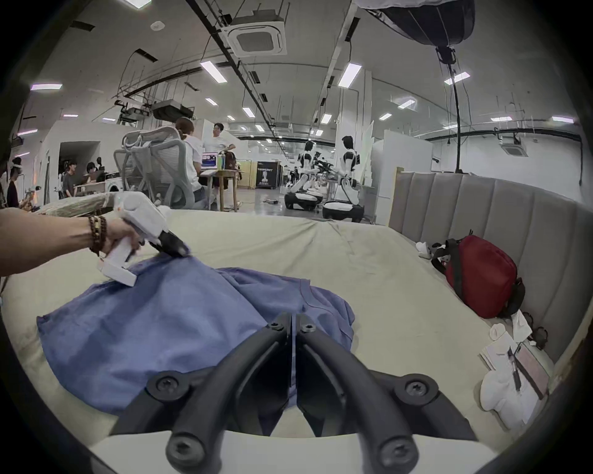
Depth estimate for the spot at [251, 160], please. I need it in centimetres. 710
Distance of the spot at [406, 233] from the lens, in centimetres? 78
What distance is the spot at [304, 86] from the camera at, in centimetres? 521
